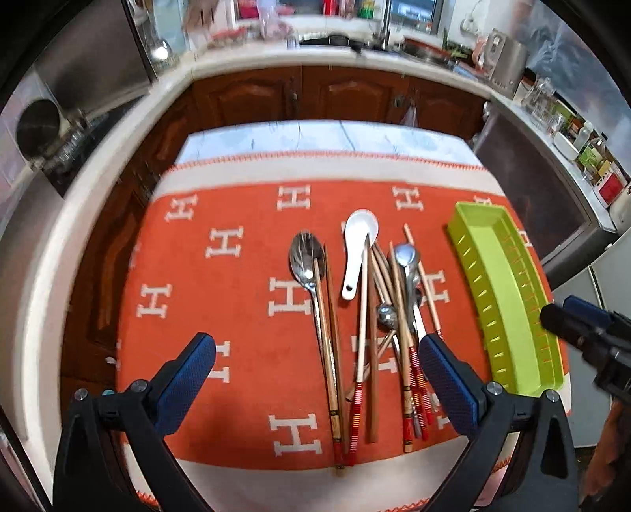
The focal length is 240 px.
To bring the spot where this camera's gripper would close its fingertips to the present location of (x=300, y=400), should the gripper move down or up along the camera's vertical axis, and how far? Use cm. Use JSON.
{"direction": "down", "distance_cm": 9.5}

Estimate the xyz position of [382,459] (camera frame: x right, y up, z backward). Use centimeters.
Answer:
(6.9, -19.5, -17.9)

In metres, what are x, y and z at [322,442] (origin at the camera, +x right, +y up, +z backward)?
(0.008, -0.170, -0.188)

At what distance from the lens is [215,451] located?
0.174 m

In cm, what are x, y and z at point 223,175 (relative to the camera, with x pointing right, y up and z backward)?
(-14.1, 14.1, -34.1)

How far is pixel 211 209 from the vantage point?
30.8 cm

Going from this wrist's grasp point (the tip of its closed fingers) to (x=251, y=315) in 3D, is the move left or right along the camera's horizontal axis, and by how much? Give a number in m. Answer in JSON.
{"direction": "left", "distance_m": 0.065}

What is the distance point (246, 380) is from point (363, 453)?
139 millimetres

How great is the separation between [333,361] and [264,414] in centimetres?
8.7

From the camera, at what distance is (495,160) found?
2.158ft

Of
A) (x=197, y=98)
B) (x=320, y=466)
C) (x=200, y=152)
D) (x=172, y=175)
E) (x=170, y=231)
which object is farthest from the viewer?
(x=197, y=98)

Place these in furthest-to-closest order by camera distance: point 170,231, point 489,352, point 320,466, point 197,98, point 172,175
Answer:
1. point 197,98
2. point 172,175
3. point 170,231
4. point 489,352
5. point 320,466

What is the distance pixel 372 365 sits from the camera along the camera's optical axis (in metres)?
0.221

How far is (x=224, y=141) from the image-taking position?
39.4 cm

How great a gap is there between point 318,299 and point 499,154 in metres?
0.897

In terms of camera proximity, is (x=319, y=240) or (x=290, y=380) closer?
(x=290, y=380)

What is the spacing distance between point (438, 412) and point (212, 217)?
14.34 inches

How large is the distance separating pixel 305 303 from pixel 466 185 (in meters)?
0.370

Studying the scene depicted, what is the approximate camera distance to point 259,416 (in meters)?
0.198

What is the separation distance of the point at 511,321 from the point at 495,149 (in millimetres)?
765

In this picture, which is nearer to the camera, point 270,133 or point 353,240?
point 353,240

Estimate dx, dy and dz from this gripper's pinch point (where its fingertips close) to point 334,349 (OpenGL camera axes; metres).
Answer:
(0.020, -0.048, -0.100)

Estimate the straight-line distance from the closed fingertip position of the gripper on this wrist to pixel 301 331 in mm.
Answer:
115

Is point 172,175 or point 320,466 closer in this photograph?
point 320,466

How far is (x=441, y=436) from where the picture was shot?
0.188 m

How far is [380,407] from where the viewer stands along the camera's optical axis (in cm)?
20.7

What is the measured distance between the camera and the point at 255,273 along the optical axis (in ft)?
0.880
